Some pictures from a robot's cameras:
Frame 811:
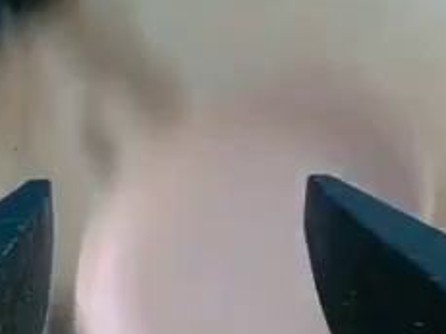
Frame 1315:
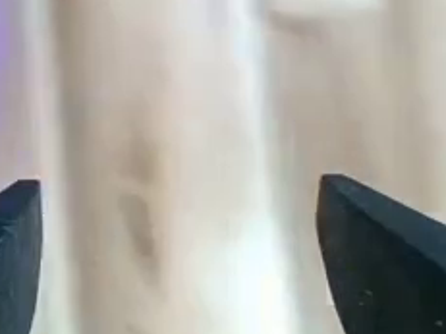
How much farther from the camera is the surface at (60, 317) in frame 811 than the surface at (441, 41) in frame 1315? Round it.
16 cm.
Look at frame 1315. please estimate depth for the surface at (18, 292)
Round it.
9 cm.
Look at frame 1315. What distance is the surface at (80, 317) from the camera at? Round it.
24 cm.
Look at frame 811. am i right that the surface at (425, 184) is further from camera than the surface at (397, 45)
No.
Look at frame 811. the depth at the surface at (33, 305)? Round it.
9 cm.
